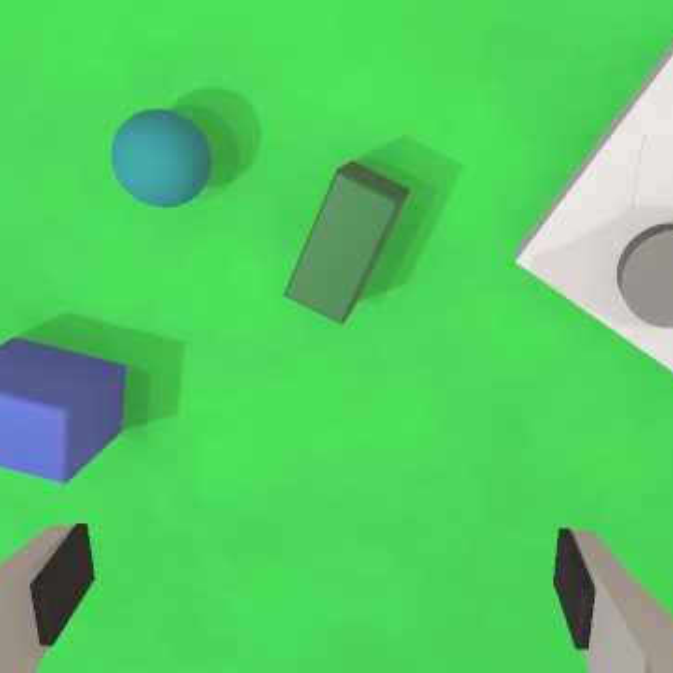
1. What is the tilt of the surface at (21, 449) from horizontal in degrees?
0 deg
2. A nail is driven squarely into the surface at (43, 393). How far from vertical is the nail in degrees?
89 deg
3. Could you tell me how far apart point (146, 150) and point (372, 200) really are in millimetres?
90 millimetres
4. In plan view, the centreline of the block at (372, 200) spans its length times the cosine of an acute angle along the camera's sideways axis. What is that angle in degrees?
67 deg
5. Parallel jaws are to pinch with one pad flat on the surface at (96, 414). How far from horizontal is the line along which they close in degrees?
0 deg
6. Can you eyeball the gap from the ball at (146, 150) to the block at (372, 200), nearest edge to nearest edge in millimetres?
50 millimetres
